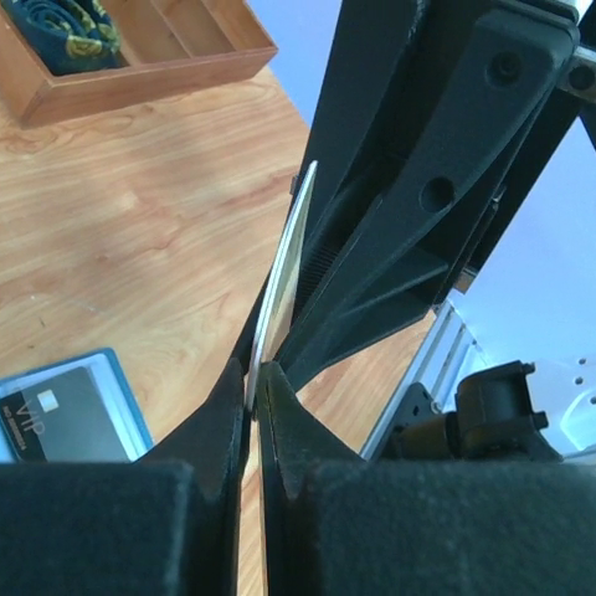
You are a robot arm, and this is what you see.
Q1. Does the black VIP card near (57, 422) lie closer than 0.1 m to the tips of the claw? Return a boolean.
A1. False

